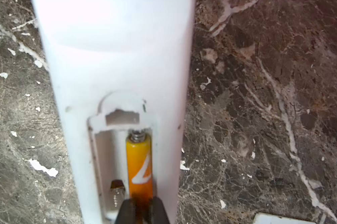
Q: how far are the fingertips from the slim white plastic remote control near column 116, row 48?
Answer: 6.7 centimeters
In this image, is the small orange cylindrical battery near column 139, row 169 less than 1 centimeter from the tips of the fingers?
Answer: no
